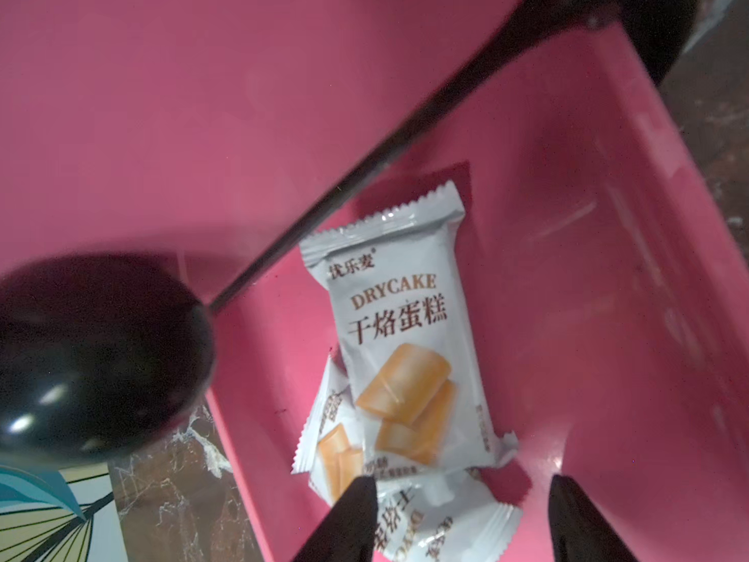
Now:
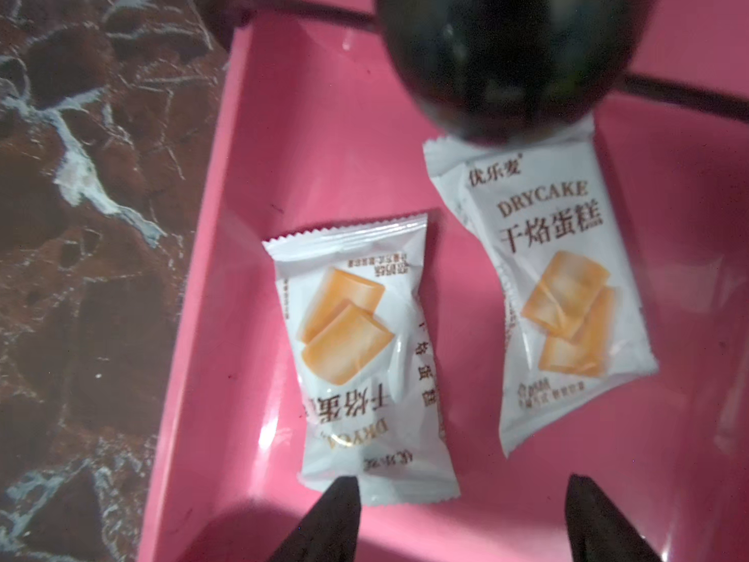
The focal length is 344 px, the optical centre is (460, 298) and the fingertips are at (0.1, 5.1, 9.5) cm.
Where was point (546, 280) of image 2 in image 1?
[385, 373]
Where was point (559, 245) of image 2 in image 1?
[403, 338]
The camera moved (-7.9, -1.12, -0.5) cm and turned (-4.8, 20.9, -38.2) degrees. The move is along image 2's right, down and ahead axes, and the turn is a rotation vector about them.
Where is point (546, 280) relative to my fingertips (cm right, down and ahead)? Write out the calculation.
Same point in image 1: (385, 373)
Lens distortion: small
With the camera's turn undone = (385, 373) rotated by (4.8, -20.9, 38.2) degrees = (218, 238)
Disparity in x = 218 - 546 = -328 px
Pixels from centre = 218 - 460 = -242 px
Depth = (focal length * move right - pixels from centre * move ahead) / disparity = (344 * (-7.9) - (-242) * (-0.5)) / (-328) = (-2717.6 - 121) / (-328) = -2838.6 / (-328) = 8.7 cm
Right of the camera = (x - centre x) * depth / focal length = (546 - 460) * 8.7 / 344 = 2.2 cm
Down from the camera = (y - centre y) * depth / focal length = (280 - 298) * 8.7 / 344 = -0.5 cm
Offset = (right, down, depth) - fingertips = (2.2, -0.5, 8.7) - (0.1, 5.1, 9.5) = (2.1, -5.6, -0.8) cm
Would closing now pinch that exact spot? no
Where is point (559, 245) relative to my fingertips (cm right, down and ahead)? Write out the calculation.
Same point in image 1: (403, 338)
Lens distortion: small
With the camera's turn undone = (403, 338) rotated by (4.8, -20.9, 38.2) degrees = (264, 220)
Disparity in x = 264 - 559 = -295 px
Pixels from centre = 264 - 460 = -196 px
Depth = (focal length * move right - pixels from centre * move ahead) / disparity = (344 * (-7.9) - (-196) * (-0.5)) / (-295) = (-2717.6 - 98) / (-295) = -2815.6 / (-295) = 9.5 cm
Right of the camera = (x - centre x) * depth / focal length = (559 - 460) * 9.5 / 344 = 2.7 cm
Down from the camera = (y - centre y) * depth / focal length = (245 - 298) * 9.5 / 344 = -1.5 cm
Offset = (right, down, depth) - fingertips = (2.7, -1.5, 9.5) - (0.1, 5.1, 9.5) = (2.6, -6.6, 0.0) cm
Would closing now pinch that exact spot? no
